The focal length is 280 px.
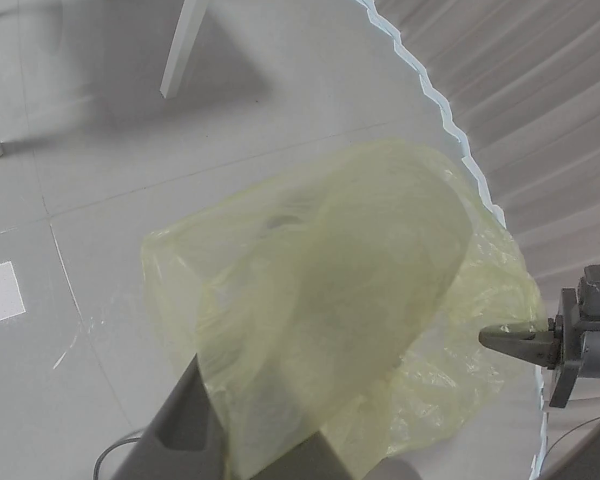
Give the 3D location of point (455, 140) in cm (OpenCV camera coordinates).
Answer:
(73.9, -42.4, 121.4)

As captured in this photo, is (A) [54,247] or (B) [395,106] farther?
(B) [395,106]

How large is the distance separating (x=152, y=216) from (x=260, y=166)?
23.7cm

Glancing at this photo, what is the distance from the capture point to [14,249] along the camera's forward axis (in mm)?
266

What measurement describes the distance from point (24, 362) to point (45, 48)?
569mm

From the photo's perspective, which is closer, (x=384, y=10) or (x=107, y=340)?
(x=107, y=340)

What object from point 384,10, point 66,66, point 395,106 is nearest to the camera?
point 66,66

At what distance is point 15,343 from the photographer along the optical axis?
0.816ft

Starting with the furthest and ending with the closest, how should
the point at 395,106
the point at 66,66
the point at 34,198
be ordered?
the point at 395,106
the point at 66,66
the point at 34,198

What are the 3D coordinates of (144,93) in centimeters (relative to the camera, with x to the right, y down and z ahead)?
(-28.4, -27.4, 42.5)

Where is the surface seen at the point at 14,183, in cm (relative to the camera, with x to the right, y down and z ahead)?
(-41.8, -7.1, 27.4)

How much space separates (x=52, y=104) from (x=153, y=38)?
11.05 inches

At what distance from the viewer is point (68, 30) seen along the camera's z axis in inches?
13.58

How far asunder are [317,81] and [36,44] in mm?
706

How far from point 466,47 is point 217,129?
1.23m

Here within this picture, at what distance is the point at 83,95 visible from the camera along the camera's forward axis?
355mm

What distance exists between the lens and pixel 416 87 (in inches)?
45.03

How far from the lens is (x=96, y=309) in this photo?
32.6cm

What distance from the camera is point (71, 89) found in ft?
1.12

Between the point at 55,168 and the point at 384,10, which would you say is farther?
the point at 384,10

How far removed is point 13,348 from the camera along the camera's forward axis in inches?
9.66

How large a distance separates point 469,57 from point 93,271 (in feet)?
4.95

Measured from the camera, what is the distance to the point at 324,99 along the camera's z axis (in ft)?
2.34
